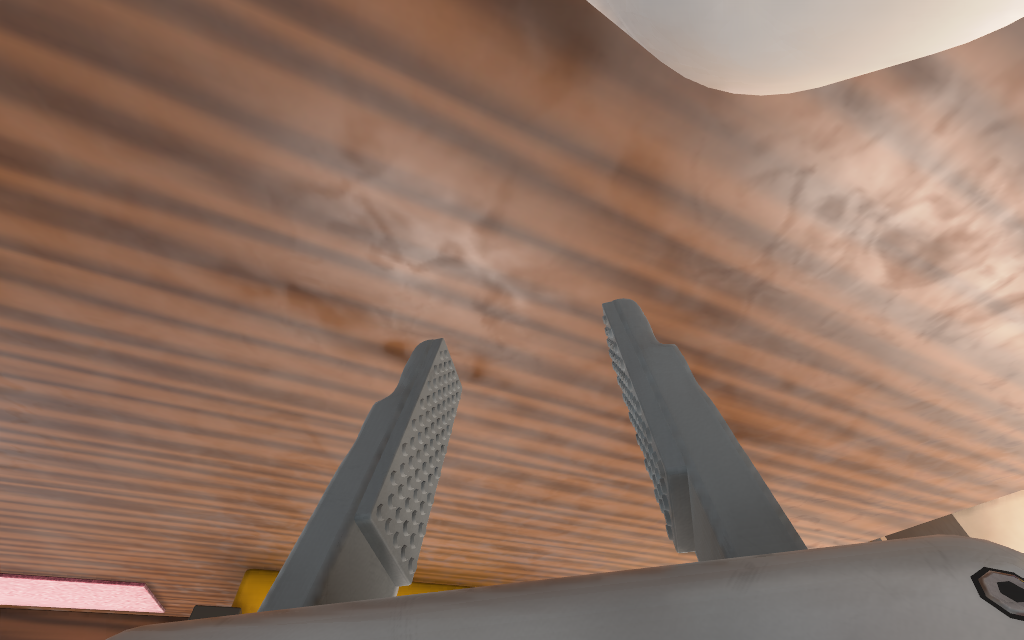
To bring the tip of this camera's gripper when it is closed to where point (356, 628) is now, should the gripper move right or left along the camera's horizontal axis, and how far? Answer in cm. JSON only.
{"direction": "left", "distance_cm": 2.3}

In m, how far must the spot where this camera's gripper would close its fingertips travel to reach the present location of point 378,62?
0.133

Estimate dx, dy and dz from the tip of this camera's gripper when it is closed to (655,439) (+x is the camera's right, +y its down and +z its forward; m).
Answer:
(0.020, 0.016, -0.073)

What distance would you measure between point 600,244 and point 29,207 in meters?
0.308

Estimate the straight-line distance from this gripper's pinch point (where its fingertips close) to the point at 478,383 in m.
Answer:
0.190

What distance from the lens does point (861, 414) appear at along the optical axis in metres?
0.371

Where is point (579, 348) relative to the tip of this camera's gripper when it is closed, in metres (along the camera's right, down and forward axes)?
(0.044, 0.016, 0.154)

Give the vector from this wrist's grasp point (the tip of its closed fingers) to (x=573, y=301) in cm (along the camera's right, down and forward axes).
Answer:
(3.5, -1.8, 12.1)

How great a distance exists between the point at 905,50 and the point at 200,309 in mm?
333

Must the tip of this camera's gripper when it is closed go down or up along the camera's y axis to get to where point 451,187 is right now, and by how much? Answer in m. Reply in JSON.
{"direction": "up", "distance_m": 0.075}

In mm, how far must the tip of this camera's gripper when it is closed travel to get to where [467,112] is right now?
111

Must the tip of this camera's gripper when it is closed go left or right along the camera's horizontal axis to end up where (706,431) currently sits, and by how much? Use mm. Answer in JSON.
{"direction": "right", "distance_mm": 28}

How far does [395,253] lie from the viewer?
0.238 meters

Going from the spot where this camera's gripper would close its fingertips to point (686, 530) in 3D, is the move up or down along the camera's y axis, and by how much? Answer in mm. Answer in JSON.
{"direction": "down", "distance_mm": 32}

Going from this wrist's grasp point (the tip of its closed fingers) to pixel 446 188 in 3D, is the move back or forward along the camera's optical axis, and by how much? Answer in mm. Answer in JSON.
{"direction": "forward", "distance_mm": 65}

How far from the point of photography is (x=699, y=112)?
18.7cm

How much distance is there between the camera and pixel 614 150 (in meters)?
0.199

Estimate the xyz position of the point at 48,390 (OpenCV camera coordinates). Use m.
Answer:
(-0.370, 0.056, 0.322)

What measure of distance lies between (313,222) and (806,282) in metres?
0.303

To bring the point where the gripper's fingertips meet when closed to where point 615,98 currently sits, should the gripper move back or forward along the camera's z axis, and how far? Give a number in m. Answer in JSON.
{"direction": "forward", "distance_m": 0.036}
